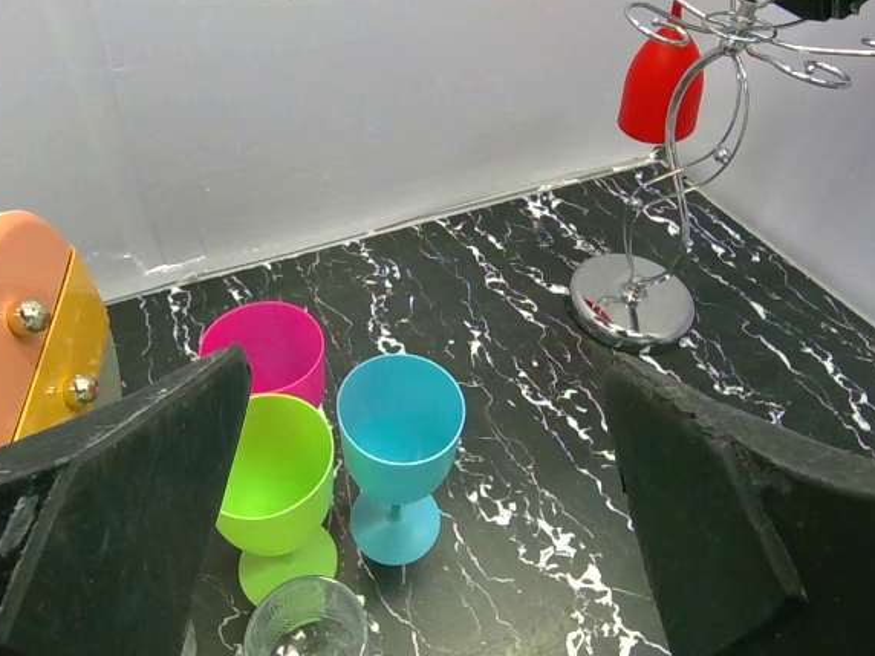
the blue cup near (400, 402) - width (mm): 66
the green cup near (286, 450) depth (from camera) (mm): 388
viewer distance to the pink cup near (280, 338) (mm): 453
